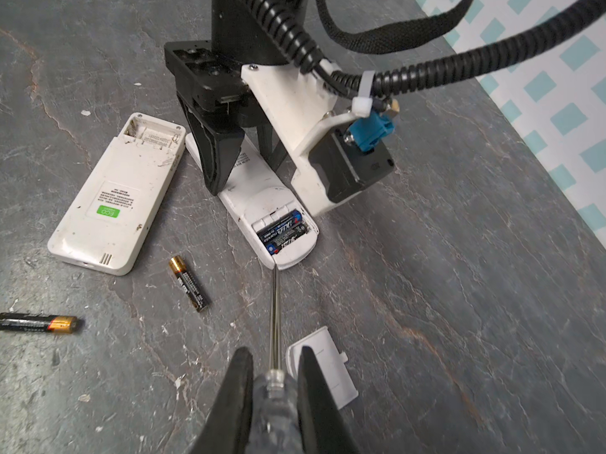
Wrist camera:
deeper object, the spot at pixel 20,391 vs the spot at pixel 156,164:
the spot at pixel 156,164
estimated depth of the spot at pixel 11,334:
0.166 m
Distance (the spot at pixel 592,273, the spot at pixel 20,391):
0.528 m
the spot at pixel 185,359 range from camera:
0.193 m
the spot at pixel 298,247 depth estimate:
0.238 m
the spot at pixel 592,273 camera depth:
0.354 m
